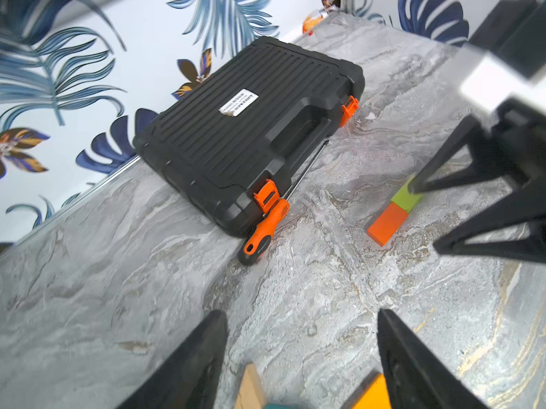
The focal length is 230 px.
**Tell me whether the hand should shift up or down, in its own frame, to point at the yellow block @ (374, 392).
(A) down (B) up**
A

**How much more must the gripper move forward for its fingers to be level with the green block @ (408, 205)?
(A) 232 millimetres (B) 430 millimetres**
A

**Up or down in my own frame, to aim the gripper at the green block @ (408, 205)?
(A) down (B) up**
A

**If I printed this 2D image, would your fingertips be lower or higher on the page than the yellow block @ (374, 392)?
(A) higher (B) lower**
A

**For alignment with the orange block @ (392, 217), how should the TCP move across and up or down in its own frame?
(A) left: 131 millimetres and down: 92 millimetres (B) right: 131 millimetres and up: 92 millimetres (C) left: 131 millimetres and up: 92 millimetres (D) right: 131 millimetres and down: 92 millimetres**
D

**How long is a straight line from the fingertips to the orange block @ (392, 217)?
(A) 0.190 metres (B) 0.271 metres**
B

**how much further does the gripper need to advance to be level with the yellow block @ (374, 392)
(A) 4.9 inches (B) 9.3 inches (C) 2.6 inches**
C

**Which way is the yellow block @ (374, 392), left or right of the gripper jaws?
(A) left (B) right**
B

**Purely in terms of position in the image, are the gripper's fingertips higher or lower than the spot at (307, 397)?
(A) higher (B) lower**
A

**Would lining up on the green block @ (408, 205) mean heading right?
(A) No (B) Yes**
B

